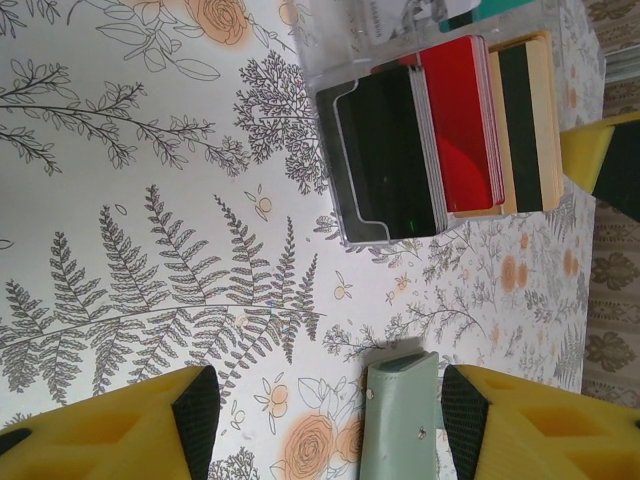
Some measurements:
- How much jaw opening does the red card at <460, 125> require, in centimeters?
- The width across the red card at <460, 125> works out to 2.9 cm.
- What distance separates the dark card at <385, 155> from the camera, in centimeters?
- Looking through the camera, the dark card at <385, 155> is about 20.5 cm away.
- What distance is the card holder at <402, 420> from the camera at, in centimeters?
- The card holder at <402, 420> sits 24.9 cm from the camera.
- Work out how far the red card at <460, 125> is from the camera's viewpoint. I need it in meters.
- Seen from the camera, the red card at <460, 125> lies at a depth of 0.196 m.
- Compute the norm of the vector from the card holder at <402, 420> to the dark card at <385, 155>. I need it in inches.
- The dark card at <385, 155> lies at a distance from the card holder at <402, 420> of about 6.6 in.
